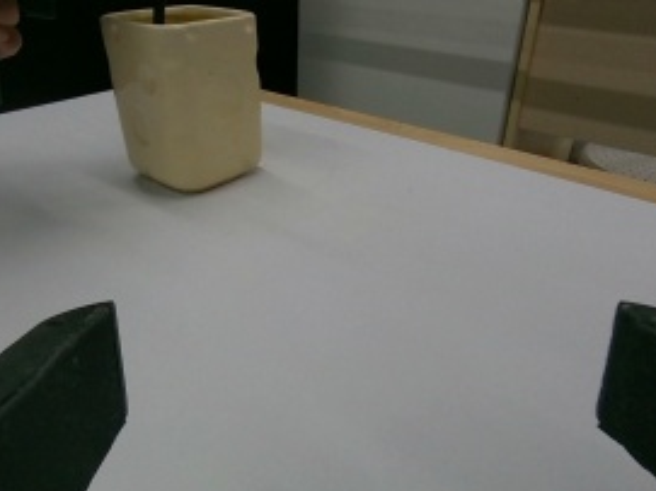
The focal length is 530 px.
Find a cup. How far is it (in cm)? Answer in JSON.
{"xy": [180, 61], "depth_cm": 31.9}
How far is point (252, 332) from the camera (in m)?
0.246
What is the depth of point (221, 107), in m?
0.352
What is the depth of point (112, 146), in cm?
45.9
